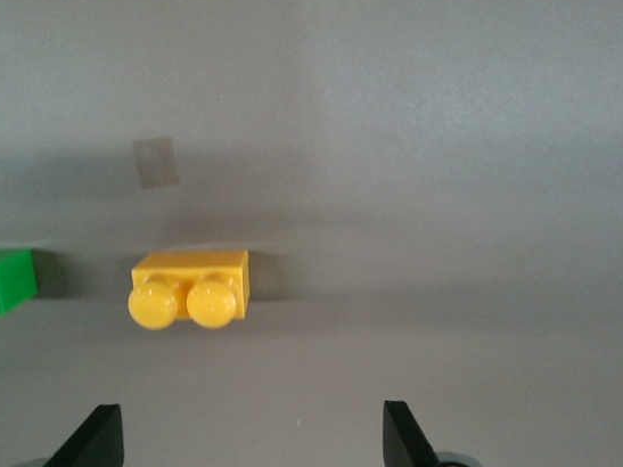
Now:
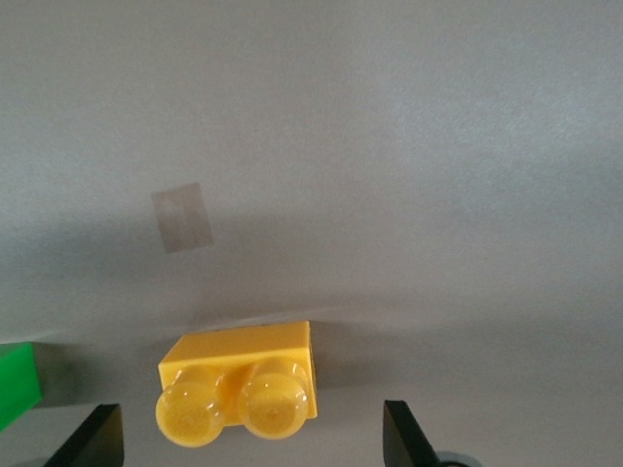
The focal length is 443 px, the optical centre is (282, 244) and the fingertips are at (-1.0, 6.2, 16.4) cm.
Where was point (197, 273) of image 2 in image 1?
[165, 207]
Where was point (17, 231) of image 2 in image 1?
[22, 160]
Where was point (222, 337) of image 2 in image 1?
[181, 256]
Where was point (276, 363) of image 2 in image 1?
[217, 276]
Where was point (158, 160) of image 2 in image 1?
[140, 114]
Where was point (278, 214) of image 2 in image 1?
[231, 167]
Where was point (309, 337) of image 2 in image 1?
[246, 261]
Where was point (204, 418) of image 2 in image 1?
[162, 310]
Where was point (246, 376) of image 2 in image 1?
[195, 283]
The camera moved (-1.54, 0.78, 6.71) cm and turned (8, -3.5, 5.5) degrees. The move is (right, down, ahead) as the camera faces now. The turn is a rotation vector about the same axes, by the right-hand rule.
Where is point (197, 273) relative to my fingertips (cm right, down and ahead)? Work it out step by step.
Same point in image 1: (165, 207)
Lens distortion: small
Without the rotation = (165, 207) rotated by (-8, 3.5, -5.5) degrees = (194, 279)
Shift in y = 279 − 273 = 6 px, too small to triangulate
Estimated depth ≈ 21.4 cm
Right of the camera = (x − centre x) × depth ÷ focal length = (197 − 282) × 21.4 ÷ 443 = -4.1 cm
Down from the camera = (y − centre y) × depth ÷ focal length = (273 − 244) × 21.4 ÷ 443 = 1.4 cm
From the fingertips = (right, down, depth) − fingertips = (-4.1, 1.4, 21.4) − (-1.0, 6.2, 16.4) = (-3.1, -4.8, 5.0) cm
Between the fingers? no
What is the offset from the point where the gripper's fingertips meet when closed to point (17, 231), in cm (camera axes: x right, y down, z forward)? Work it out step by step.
Same point in image 1: (22, 160)
Lens distortion: small
Without the rotation = (22, 160) rotated by (-8, 3.5, -5.5) degrees = (56, 247)
Shift in x = 56 − 17 = 39 px
Pixels from centre = 56 − 282 = -226 px
Depth = (focal length × move right − pixels from centre × move ahead) ÷ shift = (443 × (-1.54) − (-226) × 6.71) ÷ 39 = (-682.22 − (-1516.46)) ÷ 39 = 834.24 ÷ 39 = 21.4 cm
Right of the camera = (x − centre x) × depth ÷ focal length = (17 − 282) × 21.4 ÷ 443 = -12.8 cm
Down from the camera = (y − centre y) × depth ÷ focal length = (231 − 244) × 21.4 ÷ 443 = -0.6 cm
From the fingertips = (right, down, depth) − fingertips = (-12.8, -0.6, 21.4) − (-1.0, 6.2, 16.4) = (-11.8, -6.8, 5.0) cm
Between the fingers? no
